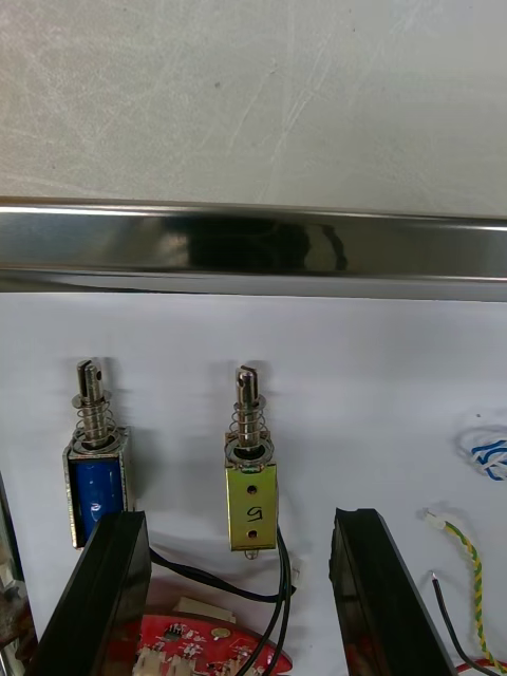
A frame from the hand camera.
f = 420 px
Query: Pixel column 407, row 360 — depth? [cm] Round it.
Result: 12 centimeters
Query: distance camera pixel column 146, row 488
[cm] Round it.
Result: 13 centimeters
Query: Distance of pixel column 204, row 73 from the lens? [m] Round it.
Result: 0.09 meters
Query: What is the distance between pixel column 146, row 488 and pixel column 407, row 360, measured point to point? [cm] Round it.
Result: 9 centimeters
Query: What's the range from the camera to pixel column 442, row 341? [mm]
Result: 115 millimeters
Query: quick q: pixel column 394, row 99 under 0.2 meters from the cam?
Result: yes
